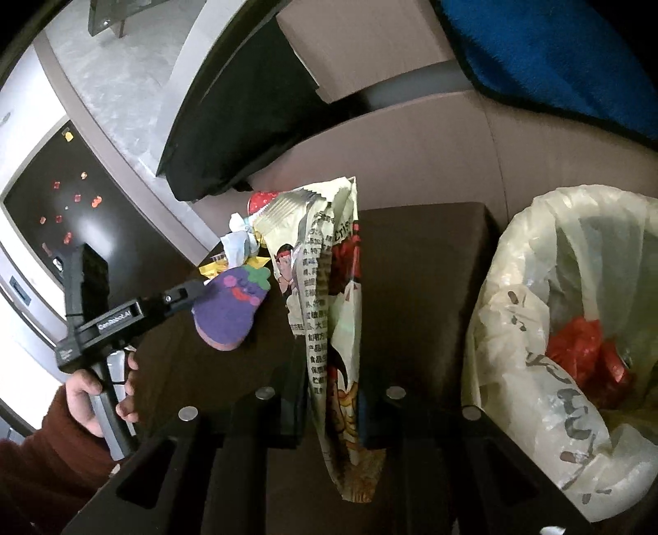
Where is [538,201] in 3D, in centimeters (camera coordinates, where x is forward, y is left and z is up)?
(14.3, -17.0, 6.3)

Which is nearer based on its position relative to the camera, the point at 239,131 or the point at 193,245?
the point at 239,131

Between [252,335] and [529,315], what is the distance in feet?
0.838

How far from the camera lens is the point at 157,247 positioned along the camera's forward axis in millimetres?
1889

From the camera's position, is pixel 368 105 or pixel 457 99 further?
pixel 368 105

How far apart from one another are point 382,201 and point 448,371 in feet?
0.767

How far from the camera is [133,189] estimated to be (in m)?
0.677

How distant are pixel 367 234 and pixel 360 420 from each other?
0.778 feet

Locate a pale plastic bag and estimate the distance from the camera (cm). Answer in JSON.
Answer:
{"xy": [535, 371], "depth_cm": 7.9}

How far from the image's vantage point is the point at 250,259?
1.193 feet

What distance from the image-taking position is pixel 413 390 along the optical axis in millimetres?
145

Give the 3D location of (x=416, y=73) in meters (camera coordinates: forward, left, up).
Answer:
(0.159, -0.080, 0.182)

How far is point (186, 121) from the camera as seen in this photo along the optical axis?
0.379 m

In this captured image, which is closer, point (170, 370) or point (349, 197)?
point (349, 197)

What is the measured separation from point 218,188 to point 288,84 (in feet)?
1.125

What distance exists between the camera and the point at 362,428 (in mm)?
69

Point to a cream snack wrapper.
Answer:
(325, 288)

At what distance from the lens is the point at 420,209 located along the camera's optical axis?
26.7cm

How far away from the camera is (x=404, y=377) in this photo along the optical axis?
0.505 ft
